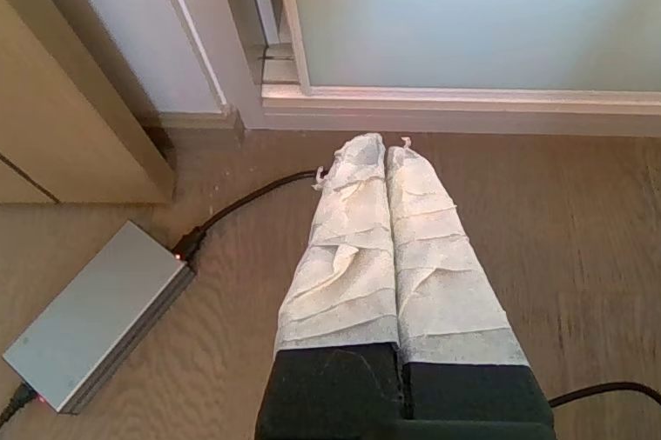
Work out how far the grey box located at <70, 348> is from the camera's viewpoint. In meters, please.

0.655m

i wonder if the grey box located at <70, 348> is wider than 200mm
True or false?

false

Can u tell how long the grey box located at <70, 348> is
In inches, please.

8.3in

